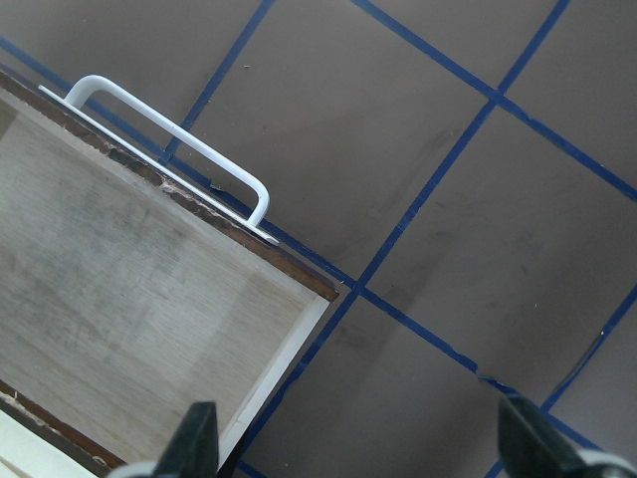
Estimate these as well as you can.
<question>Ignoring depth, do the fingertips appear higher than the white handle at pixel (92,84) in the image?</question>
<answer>nope</answer>
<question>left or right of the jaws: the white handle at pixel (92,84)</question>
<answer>left</answer>
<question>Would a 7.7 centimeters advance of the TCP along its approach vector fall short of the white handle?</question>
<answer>yep</answer>
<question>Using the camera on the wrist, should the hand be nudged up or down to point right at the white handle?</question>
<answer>up</answer>
